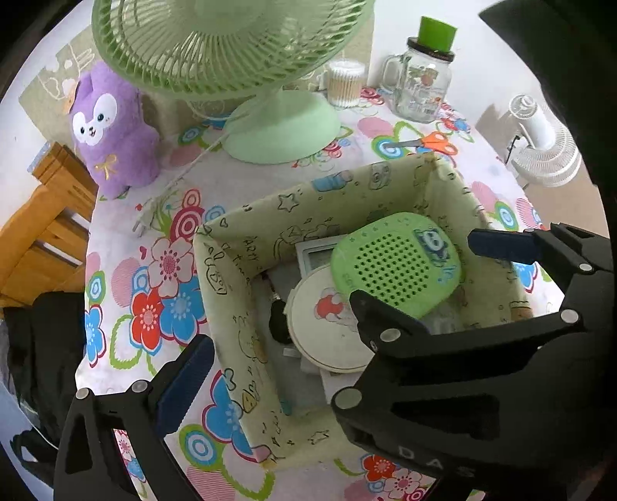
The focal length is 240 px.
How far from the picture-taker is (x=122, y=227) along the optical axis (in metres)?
0.26

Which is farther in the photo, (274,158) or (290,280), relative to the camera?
(274,158)

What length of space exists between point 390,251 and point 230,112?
1.138 feet

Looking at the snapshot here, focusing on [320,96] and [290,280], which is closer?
[290,280]

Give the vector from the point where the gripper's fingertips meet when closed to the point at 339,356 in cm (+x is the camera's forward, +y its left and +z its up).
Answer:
(0.7, -1.8, -1.9)

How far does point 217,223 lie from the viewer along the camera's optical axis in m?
0.14

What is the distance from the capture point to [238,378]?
11.1 centimetres

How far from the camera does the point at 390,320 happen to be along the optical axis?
8.3 centimetres

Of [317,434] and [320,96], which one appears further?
[320,96]

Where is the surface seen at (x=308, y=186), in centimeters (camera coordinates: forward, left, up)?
(14.2, 0.1, 5.2)

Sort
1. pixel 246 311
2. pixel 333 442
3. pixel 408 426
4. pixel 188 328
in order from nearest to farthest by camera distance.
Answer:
pixel 408 426 < pixel 333 442 < pixel 246 311 < pixel 188 328

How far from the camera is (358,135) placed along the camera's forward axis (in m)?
0.29

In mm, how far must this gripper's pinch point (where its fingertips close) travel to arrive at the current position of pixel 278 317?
78

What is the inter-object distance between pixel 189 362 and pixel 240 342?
4.7cm

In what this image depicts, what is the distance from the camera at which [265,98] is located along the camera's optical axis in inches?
9.33

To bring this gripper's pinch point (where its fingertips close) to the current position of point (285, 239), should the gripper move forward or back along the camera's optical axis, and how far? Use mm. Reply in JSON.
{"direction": "forward", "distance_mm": 41}

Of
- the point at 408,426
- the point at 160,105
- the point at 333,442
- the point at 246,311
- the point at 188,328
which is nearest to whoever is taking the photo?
the point at 408,426

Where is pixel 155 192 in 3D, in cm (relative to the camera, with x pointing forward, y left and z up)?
(27.5, 22.5, 11.1)

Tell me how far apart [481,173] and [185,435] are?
51.2 cm

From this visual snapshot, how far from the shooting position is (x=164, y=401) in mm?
62

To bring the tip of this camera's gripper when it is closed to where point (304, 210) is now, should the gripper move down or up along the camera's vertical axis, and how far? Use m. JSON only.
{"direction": "up", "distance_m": 0.074}

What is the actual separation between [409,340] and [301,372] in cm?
14.5

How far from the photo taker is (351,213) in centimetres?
17.7

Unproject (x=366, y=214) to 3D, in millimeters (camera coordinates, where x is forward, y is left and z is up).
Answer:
(185, -45, 44)

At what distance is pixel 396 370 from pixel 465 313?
15.8 centimetres

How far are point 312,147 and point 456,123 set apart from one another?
29.0 centimetres

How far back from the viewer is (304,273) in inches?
6.78
